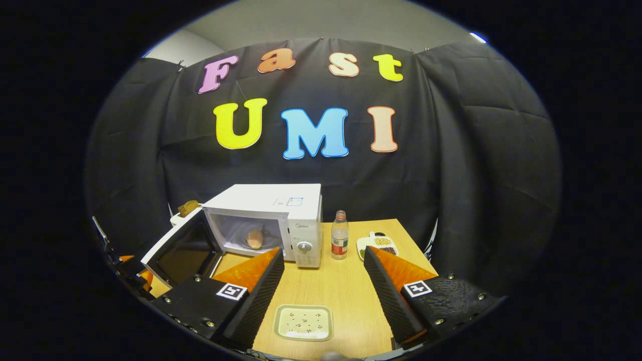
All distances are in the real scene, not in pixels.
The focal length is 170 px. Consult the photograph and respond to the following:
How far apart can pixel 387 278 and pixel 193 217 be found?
0.546 m

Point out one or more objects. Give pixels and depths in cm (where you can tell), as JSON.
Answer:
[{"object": "white microwave", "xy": [271, 208], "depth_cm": 45.2}, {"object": "empty pale square dish", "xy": [303, 322]}, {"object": "plastic bottle", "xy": [339, 241], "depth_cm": 51.9}]

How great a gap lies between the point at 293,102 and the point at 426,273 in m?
0.911

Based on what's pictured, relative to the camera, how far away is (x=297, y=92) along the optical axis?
2.426ft

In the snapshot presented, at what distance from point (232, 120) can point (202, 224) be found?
66.2 centimetres

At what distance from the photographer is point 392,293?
0.066 meters

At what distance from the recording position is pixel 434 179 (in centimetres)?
84.9

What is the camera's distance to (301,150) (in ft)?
2.728

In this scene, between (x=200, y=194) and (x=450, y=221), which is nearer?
(x=450, y=221)

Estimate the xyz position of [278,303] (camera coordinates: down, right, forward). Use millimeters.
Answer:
(391, -126, 329)

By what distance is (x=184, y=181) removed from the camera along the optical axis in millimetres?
767

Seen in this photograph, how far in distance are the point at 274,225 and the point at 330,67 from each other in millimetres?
997

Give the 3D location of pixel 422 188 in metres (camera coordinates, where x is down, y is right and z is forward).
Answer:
(0.029, 0.629, 0.874)

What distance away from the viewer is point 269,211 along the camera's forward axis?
0.433 meters

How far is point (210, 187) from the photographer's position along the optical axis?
32.61 inches

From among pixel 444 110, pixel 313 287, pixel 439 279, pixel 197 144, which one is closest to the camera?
pixel 439 279

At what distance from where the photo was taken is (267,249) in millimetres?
534

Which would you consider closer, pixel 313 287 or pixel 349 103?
pixel 313 287
